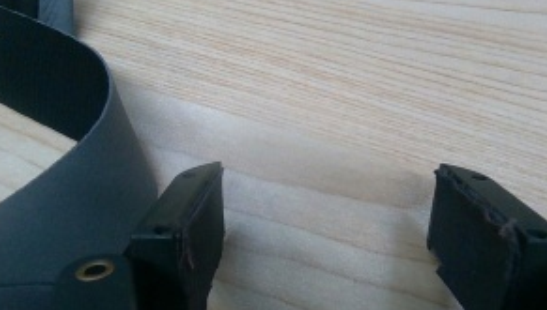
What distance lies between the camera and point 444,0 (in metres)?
0.160

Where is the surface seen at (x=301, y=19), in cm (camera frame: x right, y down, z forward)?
(1.1, -5.0, 15.5)

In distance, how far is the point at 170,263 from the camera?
0.215 feet

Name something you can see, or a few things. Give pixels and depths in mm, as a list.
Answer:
- grey visor (49, 207): 89 mm

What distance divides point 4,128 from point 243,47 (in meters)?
0.081

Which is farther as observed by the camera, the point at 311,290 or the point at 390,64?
the point at 390,64

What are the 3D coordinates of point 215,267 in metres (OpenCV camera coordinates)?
(-0.013, 0.025, 0.091)

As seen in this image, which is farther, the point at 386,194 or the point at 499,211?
the point at 386,194

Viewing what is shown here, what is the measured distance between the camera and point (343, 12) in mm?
157

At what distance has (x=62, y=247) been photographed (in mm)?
79

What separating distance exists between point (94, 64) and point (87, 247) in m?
0.053

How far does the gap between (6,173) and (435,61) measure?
142mm

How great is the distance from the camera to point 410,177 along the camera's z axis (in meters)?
0.118

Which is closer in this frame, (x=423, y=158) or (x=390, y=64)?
(x=423, y=158)

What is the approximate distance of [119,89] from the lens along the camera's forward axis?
0.456 feet

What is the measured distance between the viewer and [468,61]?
14.2 centimetres

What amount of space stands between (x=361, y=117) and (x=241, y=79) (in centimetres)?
4.2

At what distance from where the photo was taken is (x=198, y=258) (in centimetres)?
7.5
